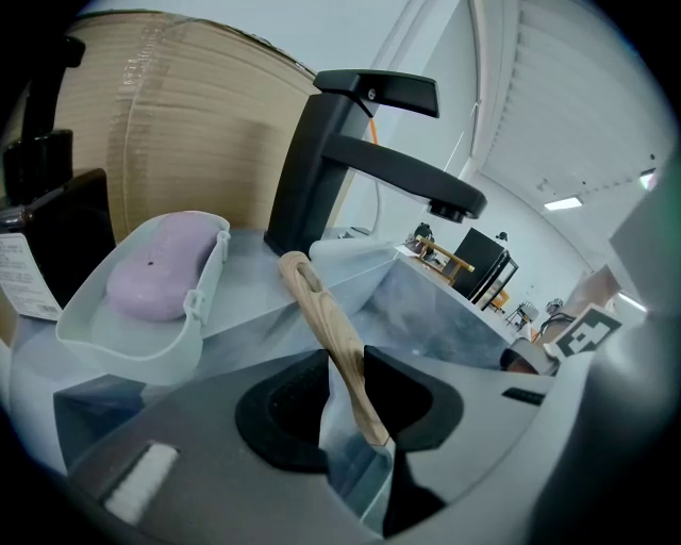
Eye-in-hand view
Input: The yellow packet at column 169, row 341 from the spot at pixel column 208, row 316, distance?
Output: no yellow packet visible
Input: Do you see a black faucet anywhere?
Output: yep
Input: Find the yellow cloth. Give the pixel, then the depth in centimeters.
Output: not found
